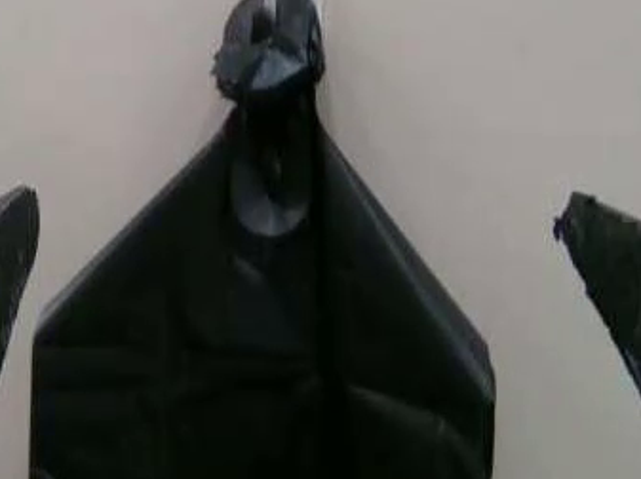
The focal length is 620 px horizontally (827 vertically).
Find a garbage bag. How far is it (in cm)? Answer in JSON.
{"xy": [265, 386], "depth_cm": 40.0}
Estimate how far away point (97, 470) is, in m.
0.405
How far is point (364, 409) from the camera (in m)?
0.353
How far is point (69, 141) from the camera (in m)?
0.479
